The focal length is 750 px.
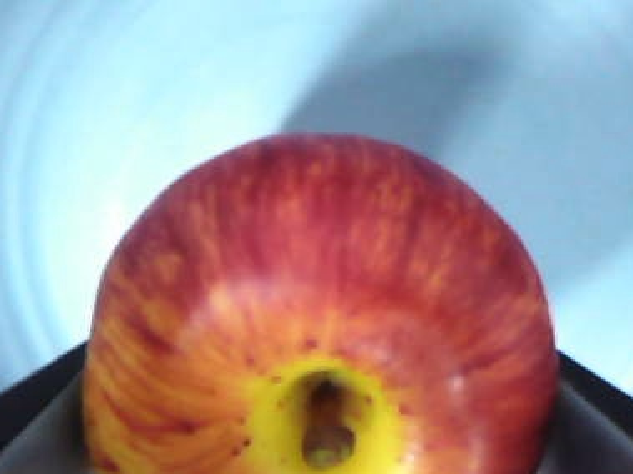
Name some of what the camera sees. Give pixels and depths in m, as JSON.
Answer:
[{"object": "apple", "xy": [323, 359], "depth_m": 0.093}, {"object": "blue plate", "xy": [508, 12], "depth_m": 0.164}]

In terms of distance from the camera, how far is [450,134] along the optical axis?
0.567 feet

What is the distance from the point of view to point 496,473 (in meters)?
0.10

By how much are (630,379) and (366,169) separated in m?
0.12

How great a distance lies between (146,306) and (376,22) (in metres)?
0.10

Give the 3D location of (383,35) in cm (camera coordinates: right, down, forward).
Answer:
(1.5, -4.6, 16.8)

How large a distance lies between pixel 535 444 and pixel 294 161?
0.05 metres

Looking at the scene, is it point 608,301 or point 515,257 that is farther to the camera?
point 608,301

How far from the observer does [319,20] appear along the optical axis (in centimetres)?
16.9

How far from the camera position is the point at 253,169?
9.8 centimetres

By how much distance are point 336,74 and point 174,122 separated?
41mm

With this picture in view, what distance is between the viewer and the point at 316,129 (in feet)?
0.58

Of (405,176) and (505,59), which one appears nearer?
(405,176)

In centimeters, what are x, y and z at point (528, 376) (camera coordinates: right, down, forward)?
(2.8, 1.8, 10.1)

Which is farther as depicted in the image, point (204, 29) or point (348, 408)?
point (204, 29)

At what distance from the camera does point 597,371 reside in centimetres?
18.4

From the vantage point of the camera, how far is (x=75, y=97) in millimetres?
179

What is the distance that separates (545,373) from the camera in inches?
4.11
